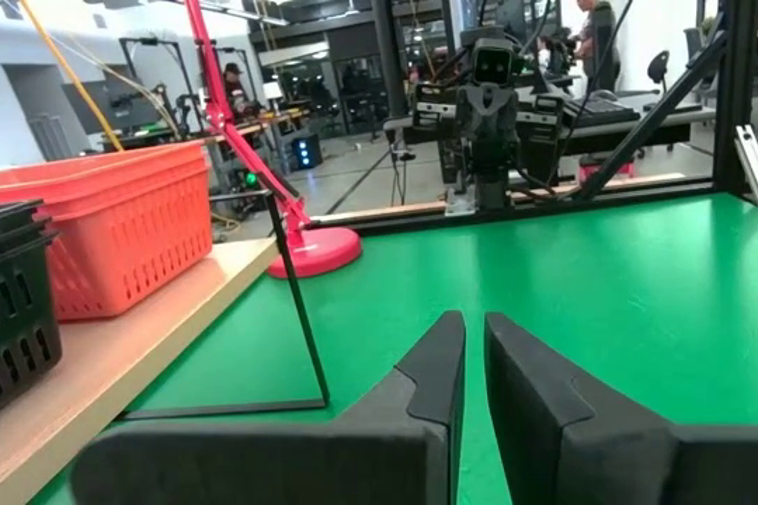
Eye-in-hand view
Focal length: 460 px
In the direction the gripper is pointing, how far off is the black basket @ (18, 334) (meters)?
Around 0.048 meters to go.

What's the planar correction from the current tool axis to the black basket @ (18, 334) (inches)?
It's 6.3 inches left and 1.1 inches down.

